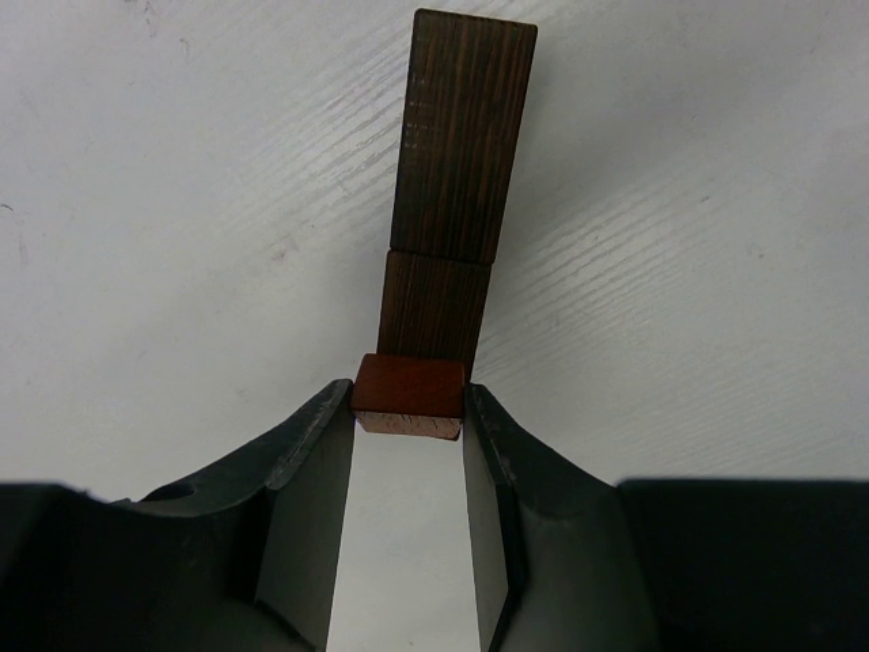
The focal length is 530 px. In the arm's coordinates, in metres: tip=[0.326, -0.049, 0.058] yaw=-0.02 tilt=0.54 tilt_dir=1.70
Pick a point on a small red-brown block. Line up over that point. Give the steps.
Small red-brown block: at (402, 394)
Where the gripper would land: (409, 395)
Error right in the picture ≈ -0.001 m
Error up in the picture ≈ 0.002 m
Picture right, in the arm's axes = (cos(yaw), sin(yaw)) = (cos(-0.02), sin(-0.02)) = (1.000, -0.020)
Picture up, in the arm's axes = (-sin(yaw), cos(yaw)) = (0.020, 1.000)
Move = error right × picture right + error up × picture up = -0.001 × (1.000, -0.020) + 0.002 × (0.020, 1.000) = (-0.001, 0.002) m
New position = tip + move = (0.326, -0.049) + (-0.001, 0.002) = (0.325, -0.047) m
Distance to move = √((-0.001)² + 0.002²) = 0.002 m
Lined up before moving (within 0.02 m)? 0.002 < 0.02, so yes
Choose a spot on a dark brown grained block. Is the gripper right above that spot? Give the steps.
Dark brown grained block: at (469, 71)
Where the gripper would land: (409, 395)
Error right in the picture ≈ 0.014 m
Error up in the picture ≈ 0.083 m
Picture right, in the arm's axes = (cos(yaw), sin(yaw)) = (cos(-0.02), sin(-0.02)) = (1.000, -0.020)
Picture up, in the arm's axes = (-sin(yaw), cos(yaw)) = (0.020, 1.000)
Move = error right × picture right + error up × picture up = 0.014 × (1.000, -0.020) + 0.083 × (0.020, 1.000) = (0.016, 0.083) m
New position = tip + move = (0.326, -0.049) + (0.016, 0.083) = (0.342, 0.034) m
Distance to move = √(0.016² + 0.083²) = 0.085 m
Lined up (within 0.02 m)? 0.085 ≥ 0.02, so no
